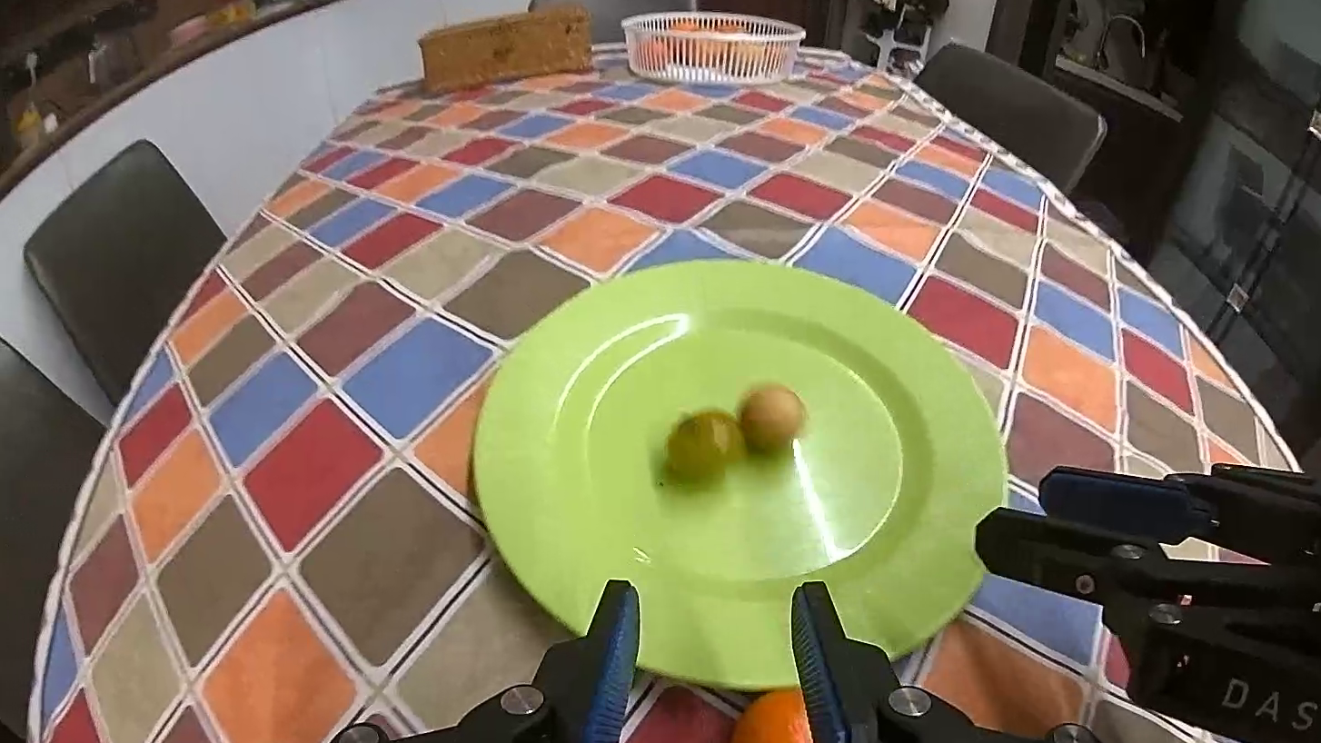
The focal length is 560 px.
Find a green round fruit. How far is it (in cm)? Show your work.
Position in the image: (705, 444)
Edge pixels: (667, 459), (741, 431)
Apparent size = √((741 − 667)² + (459 − 431)²) = 79 px
Real size ≈ 3.0 cm
Depth = focal length × real size / apparent size = 560 × 3.0 / 79 = 21.3 cm
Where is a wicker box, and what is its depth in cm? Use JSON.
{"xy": [508, 47], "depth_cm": 60.9}
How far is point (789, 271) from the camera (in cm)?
29.4
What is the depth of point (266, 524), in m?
0.197
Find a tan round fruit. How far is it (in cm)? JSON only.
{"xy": [772, 415], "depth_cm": 22.2}
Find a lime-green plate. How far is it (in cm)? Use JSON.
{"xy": [813, 347], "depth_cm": 27.7}
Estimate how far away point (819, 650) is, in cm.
9.2
